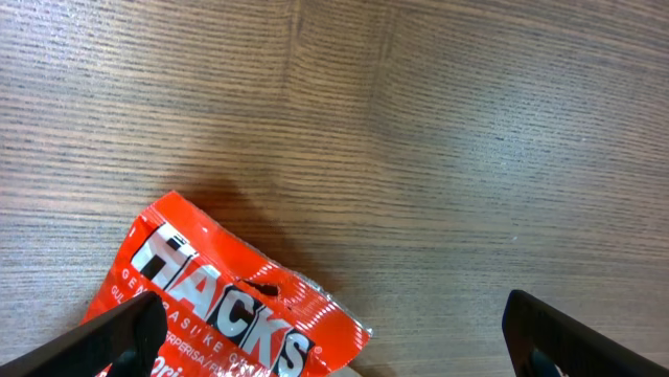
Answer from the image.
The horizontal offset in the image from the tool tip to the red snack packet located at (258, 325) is 30 mm left.
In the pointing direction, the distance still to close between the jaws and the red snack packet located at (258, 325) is 30 mm.
